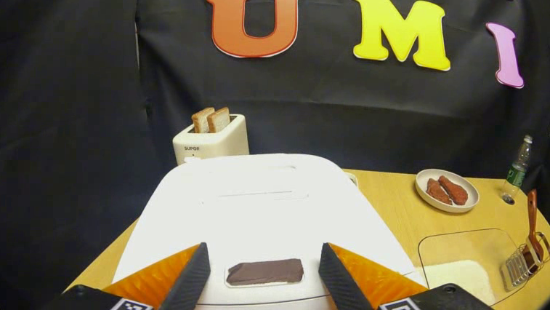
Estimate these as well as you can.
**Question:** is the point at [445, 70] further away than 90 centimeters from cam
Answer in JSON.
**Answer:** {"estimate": false}

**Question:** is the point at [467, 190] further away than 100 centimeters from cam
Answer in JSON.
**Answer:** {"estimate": false}

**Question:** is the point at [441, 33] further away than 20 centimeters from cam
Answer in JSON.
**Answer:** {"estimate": true}

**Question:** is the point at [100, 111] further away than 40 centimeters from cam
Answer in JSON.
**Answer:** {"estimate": true}

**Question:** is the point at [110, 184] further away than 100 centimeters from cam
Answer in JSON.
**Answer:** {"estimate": false}

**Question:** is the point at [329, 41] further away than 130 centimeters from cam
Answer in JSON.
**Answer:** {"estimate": false}

